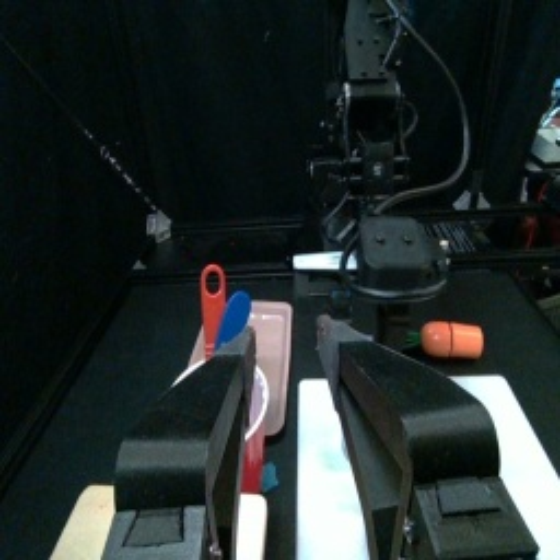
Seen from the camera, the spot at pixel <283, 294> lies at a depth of 597 mm.
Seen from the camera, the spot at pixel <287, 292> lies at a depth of 601 mm.
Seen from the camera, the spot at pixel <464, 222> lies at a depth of 709 mm.
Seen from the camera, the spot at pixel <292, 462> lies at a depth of 371 mm.
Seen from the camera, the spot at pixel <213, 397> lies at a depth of 89 mm.
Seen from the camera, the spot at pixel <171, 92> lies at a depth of 700 mm.
